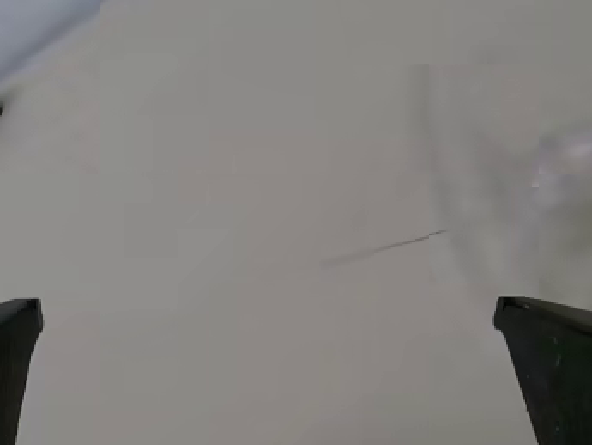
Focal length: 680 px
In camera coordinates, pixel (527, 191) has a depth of 22.5cm.
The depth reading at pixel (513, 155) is 23.8cm.
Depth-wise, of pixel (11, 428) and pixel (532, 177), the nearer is pixel (11, 428).
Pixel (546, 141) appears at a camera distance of 23.3cm.
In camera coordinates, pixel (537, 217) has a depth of 21.7cm.
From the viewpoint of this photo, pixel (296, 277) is 26.4cm away.
